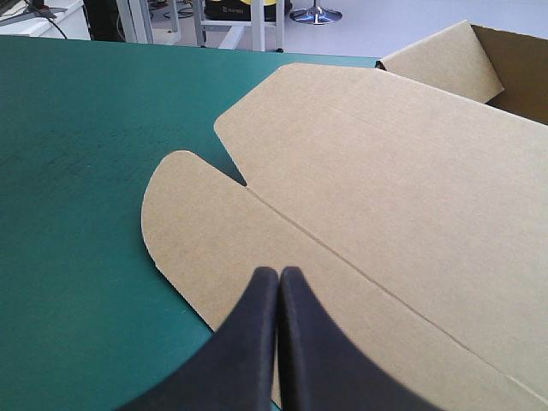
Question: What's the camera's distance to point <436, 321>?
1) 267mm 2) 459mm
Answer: 1) 267mm

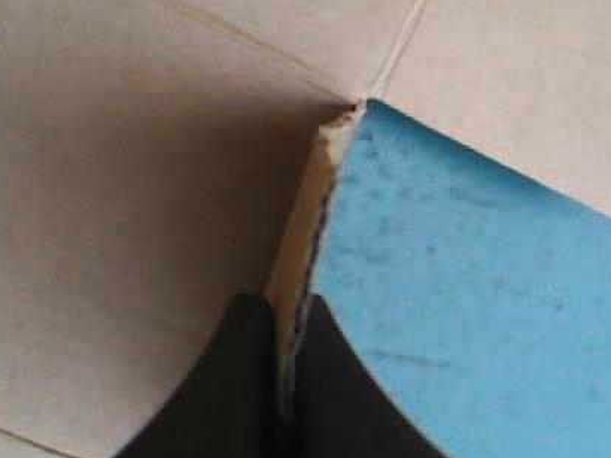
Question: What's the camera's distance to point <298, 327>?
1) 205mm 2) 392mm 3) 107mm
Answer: 3) 107mm

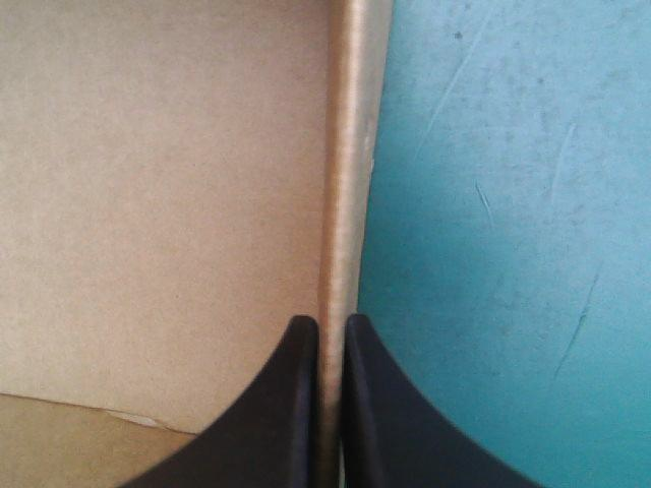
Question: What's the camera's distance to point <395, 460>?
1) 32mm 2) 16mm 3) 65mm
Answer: 3) 65mm

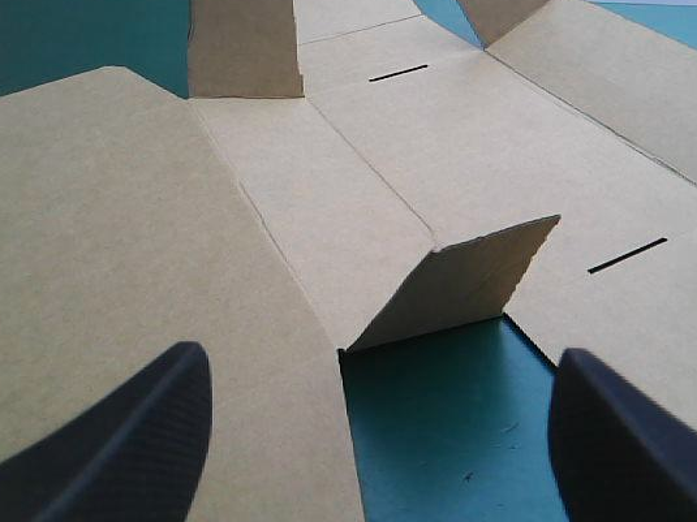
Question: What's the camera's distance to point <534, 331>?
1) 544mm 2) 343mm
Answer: 2) 343mm

